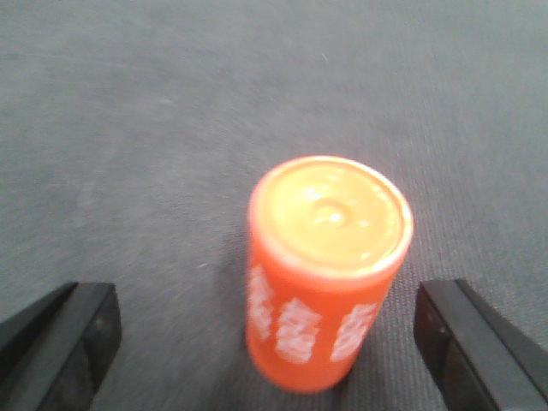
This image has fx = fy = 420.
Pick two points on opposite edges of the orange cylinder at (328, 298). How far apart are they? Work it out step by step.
Physical span ≈ 8.0 cm
Endpoints: (327, 387), (332, 156)
Span in the image = sqrt((332 - 327)^2 + (387 - 156)^2) = 231 px
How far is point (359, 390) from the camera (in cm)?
15.6
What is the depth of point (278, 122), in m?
0.258
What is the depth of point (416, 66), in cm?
31.6
